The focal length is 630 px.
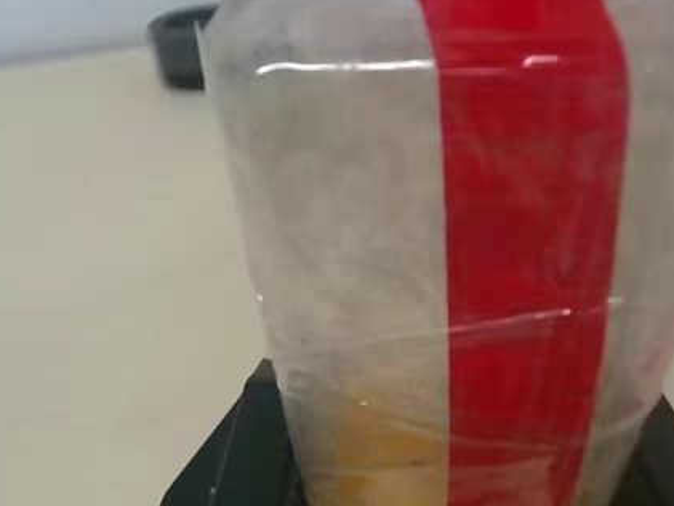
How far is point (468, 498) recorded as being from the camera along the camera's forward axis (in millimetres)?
59

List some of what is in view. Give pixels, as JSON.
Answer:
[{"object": "bottle", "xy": [506, 237]}]

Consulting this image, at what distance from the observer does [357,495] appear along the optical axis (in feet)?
0.206

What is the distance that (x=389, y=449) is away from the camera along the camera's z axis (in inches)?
2.34

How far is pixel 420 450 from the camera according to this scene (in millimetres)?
58

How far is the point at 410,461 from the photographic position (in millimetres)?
59

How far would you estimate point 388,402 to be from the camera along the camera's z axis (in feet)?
0.190

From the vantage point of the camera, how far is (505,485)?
0.189 feet

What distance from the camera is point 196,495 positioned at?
6.1 centimetres
